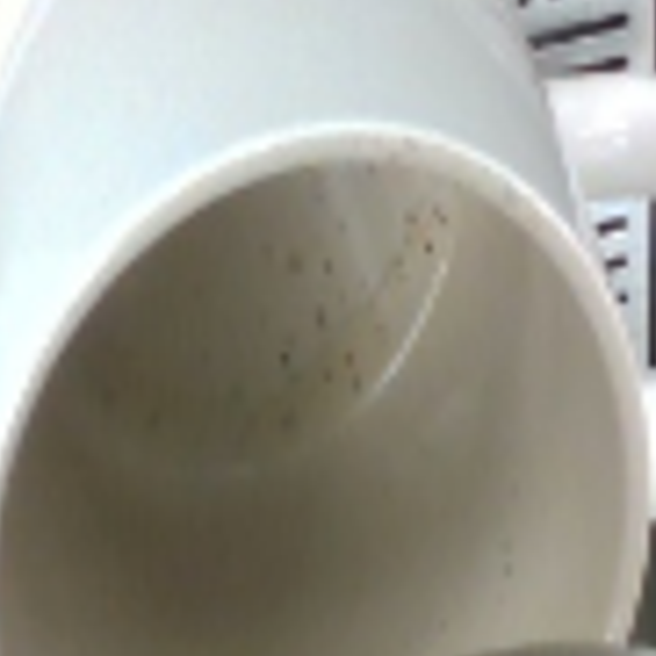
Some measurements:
Would the spot at pixel x=299, y=486 be farther from the viewpoint than the spot at pixel x=32, y=219? Write 1 for yes and 0 for no.
Answer: 1
Compute the depth of the spot at pixel x=154, y=291 in camera coordinates. Answer in cm. Leave out the unit.
Answer: 31.8
Length of the straight line joining the spot at pixel x=154, y=291 and the spot at pixel x=392, y=551 in cm? Leave out the unit.
Answer: 5.3
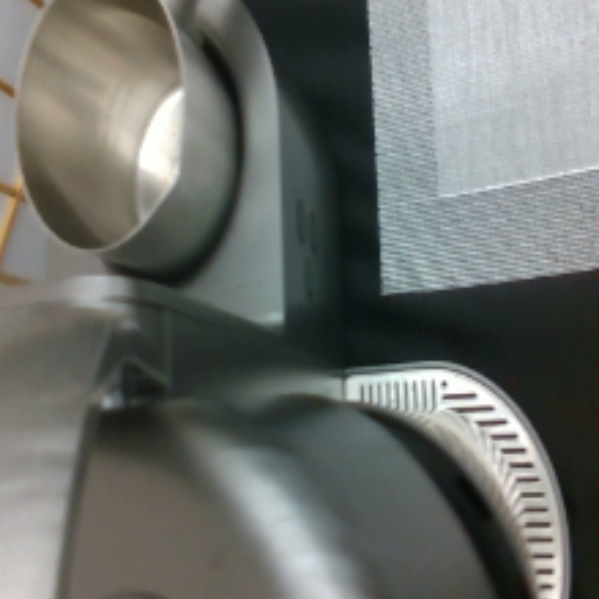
Would the spot at pixel x=28, y=110 be farther from the viewpoint than the spot at pixel x=531, y=441? Write 1 for yes and 0 for no.
Answer: 0
Compute the depth of the drip tray grille at pixel x=474, y=444 in camera coordinates. Answer in cm. Leave out the unit.
Answer: 39.7
Length of the straight line joining the spot at pixel x=28, y=110 and the spot at pixel x=510, y=389 in cm? Leave out the unit.
Answer: 29.5
